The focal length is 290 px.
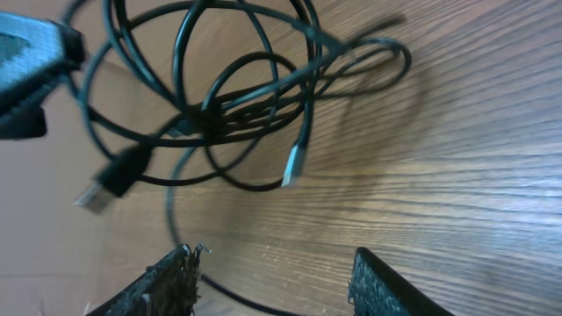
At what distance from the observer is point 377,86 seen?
27.8cm

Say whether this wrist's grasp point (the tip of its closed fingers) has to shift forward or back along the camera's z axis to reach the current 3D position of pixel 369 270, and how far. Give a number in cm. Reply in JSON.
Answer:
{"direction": "back", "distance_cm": 1.8}

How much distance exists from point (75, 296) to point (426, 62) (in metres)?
0.97

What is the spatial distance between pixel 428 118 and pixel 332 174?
0.339 feet

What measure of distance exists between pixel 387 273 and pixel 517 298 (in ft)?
0.53

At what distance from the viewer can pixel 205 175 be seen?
47.6cm

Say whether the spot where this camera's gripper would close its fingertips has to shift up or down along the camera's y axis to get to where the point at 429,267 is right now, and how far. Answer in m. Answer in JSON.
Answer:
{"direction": "down", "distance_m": 0.047}

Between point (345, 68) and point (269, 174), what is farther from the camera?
point (269, 174)

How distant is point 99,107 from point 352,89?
33.65 inches

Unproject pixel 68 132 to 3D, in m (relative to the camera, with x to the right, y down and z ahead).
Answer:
(-0.601, -0.067, 0.806)

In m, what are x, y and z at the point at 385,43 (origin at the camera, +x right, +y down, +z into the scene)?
(0.106, -0.113, 0.283)

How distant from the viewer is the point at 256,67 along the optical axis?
0.45 meters

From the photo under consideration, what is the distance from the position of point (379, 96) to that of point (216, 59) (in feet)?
1.28

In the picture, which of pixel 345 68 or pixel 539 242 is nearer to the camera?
pixel 539 242

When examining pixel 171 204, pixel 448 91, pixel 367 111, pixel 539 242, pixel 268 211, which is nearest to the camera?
pixel 539 242

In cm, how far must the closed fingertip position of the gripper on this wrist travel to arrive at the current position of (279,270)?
23.7

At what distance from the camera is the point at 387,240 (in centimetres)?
23.6

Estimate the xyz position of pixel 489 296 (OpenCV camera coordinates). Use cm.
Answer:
(13.5, 8.9, 18.0)

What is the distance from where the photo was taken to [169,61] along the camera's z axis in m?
0.78

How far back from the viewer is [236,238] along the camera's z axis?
383 mm

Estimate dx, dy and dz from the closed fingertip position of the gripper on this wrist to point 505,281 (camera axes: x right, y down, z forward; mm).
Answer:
(142, 43, 82)

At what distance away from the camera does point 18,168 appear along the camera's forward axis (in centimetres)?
72.1

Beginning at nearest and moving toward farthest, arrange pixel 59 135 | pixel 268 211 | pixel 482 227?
pixel 482 227
pixel 268 211
pixel 59 135

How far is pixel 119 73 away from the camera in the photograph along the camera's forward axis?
924 millimetres

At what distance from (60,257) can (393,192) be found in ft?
2.90

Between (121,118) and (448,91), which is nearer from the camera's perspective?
(448,91)

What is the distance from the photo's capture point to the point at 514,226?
0.590 feet
